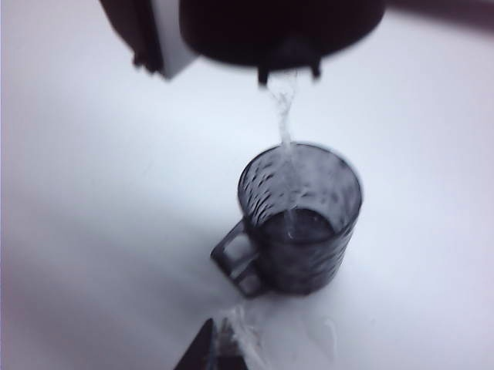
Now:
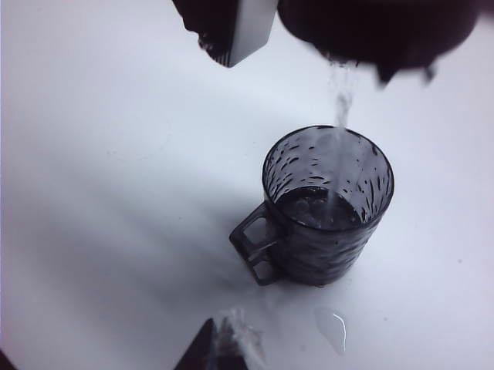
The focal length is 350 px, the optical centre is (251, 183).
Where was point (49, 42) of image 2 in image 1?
[30, 78]
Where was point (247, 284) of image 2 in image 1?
[236, 300]
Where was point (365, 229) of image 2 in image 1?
[340, 237]
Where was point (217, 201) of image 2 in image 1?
[202, 221]
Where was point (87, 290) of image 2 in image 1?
[80, 320]
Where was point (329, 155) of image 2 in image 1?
[303, 169]
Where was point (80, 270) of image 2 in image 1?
[73, 301]
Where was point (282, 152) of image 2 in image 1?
[256, 170]
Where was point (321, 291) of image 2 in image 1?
[308, 300]
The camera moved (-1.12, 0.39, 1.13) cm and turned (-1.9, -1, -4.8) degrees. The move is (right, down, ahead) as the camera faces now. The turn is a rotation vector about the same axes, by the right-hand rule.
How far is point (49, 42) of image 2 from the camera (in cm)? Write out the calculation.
Same point in image 1: (30, 78)
Lens distortion: small
Corrected for the turn = (30, 78) rotated by (1.9, 1, 4.8) degrees = (46, 48)
Disparity in y = 48 - 42 = 6 px, too small to triangulate
Depth ~ 45.1 cm
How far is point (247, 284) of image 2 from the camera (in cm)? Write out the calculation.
Same point in image 1: (236, 300)
Lens distortion: small
Corrected for the turn = (236, 300) rotated by (1.9, 1, 4.8) degrees = (233, 286)
Disparity in x = 233 - 247 = -14 px
Pixels from centre = 233 - 251 = -18 px
Depth = (focal length * move right - pixels from centre * move ahead) / disparity = (350 * (-1.12) - (-18) * 1.13) / (-14) = (-392 - (-20.34)) / (-14) = -371.66 / (-14) = 26.5 cm
